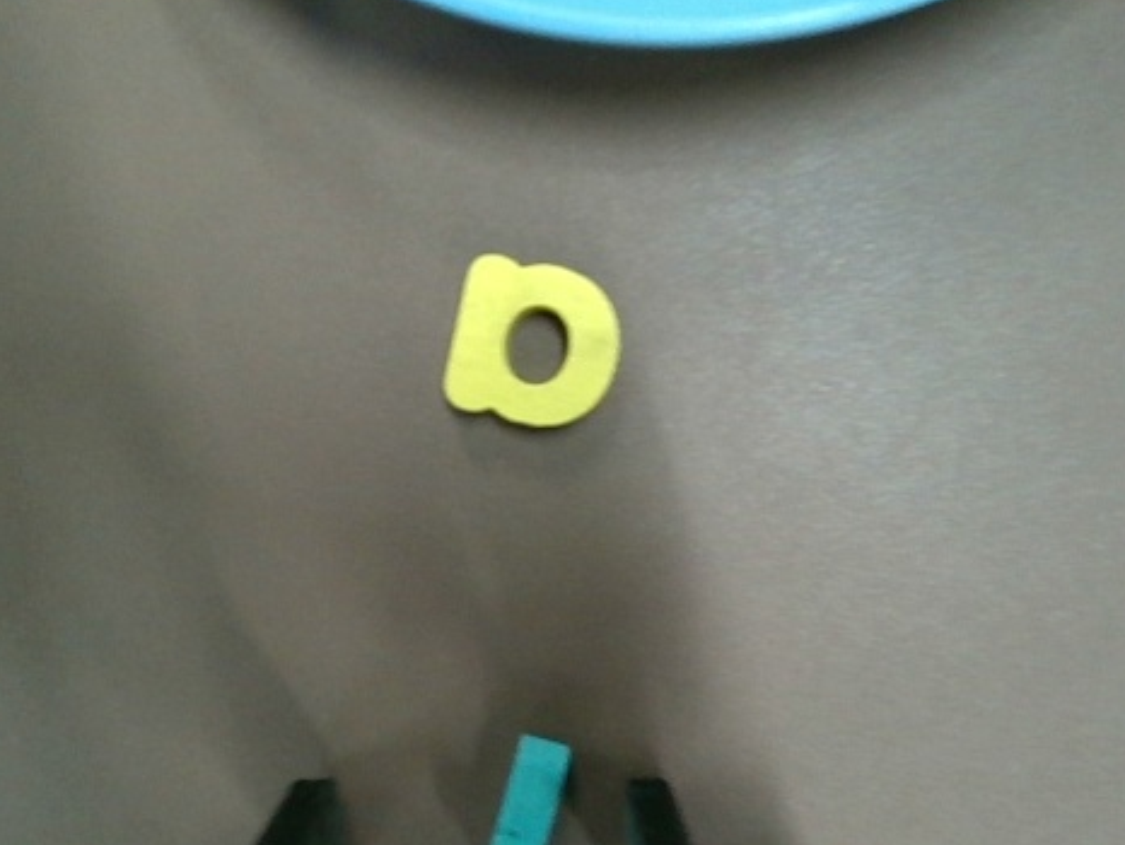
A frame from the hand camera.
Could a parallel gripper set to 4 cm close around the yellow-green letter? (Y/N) Y
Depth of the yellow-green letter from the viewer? About 14.1 cm
